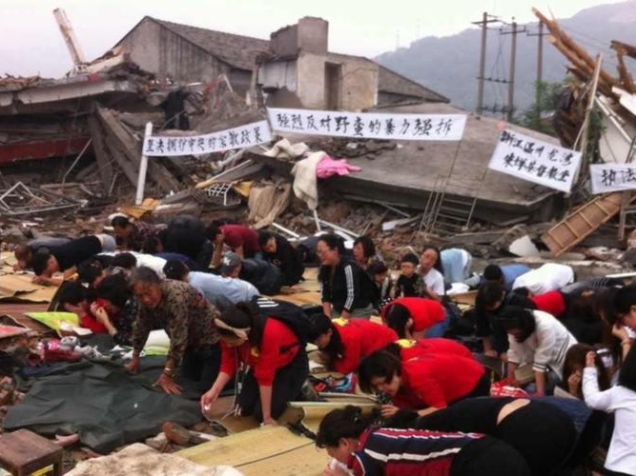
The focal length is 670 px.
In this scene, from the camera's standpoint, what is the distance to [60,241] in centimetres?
837

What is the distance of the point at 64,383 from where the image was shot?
485 centimetres

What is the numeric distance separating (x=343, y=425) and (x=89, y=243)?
551cm

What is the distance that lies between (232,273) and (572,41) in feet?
29.7

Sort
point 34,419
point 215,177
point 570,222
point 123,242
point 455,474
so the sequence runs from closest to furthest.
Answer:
point 455,474, point 34,419, point 123,242, point 570,222, point 215,177

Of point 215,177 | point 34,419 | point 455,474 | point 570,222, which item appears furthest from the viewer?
point 215,177

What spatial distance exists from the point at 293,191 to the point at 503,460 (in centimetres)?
1129

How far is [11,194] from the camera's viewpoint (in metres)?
15.1

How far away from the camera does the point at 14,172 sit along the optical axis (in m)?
16.0

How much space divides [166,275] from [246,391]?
190 centimetres

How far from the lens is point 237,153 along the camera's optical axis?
598 inches

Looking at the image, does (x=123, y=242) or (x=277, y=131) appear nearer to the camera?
(x=123, y=242)

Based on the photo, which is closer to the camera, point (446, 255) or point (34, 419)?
point (34, 419)

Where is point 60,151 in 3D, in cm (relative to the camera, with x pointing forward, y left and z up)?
(1642, 625, 210)

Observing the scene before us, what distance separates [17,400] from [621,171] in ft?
28.1

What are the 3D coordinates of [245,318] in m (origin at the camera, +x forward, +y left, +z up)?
(4.19, 0.45, -0.50)

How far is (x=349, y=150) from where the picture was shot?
47.0ft

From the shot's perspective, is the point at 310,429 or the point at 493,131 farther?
the point at 493,131

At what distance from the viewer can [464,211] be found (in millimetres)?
12042

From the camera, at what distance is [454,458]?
2.72 metres

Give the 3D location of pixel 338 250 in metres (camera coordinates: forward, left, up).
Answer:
(6.38, -0.20, -0.12)

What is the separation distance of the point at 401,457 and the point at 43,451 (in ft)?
5.29

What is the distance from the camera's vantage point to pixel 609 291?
4.60 metres
